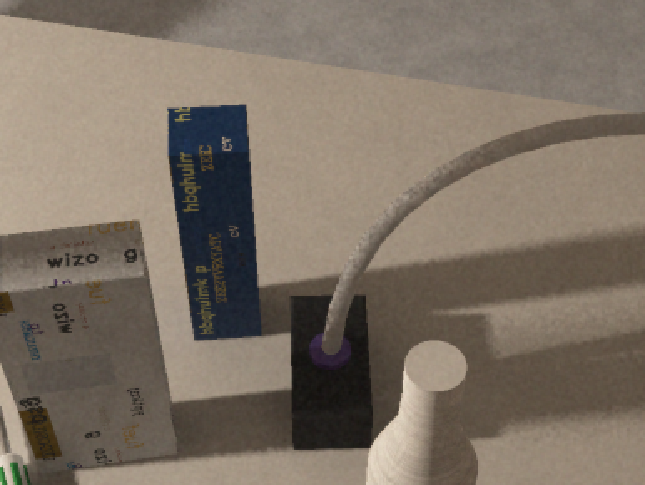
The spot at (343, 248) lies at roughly 93.7 centimeters from the camera.
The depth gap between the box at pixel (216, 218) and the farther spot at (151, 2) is 169.4 centimeters.
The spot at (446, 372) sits 58.4 centimeters from the camera.
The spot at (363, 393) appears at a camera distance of 80.1 centimeters.
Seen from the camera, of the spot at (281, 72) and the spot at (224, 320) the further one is the spot at (281, 72).
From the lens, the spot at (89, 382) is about 74.3 centimeters away.
